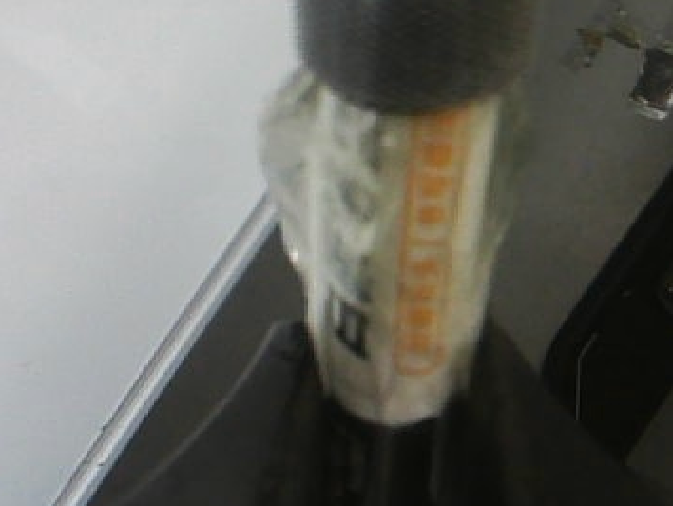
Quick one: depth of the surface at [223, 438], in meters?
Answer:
It's about 0.091 meters away.
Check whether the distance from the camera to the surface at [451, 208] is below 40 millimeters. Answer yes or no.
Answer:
no
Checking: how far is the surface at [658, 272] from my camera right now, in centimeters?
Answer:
The camera is 92.7 centimeters from the surface at [658, 272].
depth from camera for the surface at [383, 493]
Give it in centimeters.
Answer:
Around 10.8 centimeters.
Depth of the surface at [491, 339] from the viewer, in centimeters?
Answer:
Roughly 10.8 centimeters from the viewpoint.
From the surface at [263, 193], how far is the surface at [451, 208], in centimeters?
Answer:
About 33.5 centimeters apart.
